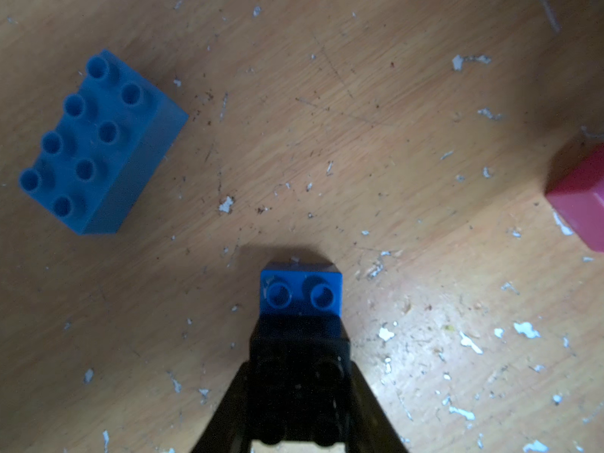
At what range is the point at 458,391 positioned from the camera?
11.3 cm

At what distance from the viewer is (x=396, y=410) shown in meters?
0.114

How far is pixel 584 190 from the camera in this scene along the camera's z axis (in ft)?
0.312

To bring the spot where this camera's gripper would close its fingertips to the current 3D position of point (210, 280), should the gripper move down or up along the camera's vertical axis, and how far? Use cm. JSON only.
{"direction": "up", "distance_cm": 2.9}

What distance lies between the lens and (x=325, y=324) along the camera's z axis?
9.3 cm

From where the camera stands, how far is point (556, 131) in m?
0.110

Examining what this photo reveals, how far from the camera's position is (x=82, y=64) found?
10.9 centimetres

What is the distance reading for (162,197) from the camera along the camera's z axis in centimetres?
11.1

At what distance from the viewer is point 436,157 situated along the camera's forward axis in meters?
0.111

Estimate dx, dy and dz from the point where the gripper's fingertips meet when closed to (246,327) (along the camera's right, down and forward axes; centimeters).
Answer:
(-2.1, -0.9, 1.8)

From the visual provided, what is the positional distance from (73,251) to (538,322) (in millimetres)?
208

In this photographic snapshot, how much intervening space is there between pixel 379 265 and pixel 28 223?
0.524 feet

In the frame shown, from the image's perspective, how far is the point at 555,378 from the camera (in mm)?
113

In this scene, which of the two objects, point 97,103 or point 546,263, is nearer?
point 97,103

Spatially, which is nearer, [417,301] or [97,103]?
[97,103]

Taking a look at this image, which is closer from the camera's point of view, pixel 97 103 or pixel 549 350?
pixel 97 103

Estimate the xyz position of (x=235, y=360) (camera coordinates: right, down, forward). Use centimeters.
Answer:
(-3.0, 5.7, 11.3)

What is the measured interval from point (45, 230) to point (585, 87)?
0.241 metres

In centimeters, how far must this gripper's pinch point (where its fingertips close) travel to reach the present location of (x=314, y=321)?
2.0

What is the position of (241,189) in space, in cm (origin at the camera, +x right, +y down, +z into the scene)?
(-2.6, -1.5, 11.1)

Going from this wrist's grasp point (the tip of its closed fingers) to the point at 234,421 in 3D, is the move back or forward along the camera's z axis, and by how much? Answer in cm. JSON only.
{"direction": "back", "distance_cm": 2.9}

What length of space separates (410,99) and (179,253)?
118 mm

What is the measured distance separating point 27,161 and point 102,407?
111mm

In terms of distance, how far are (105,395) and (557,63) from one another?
0.787 ft

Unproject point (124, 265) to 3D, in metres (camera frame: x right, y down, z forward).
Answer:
(-0.080, 0.017, 0.112)
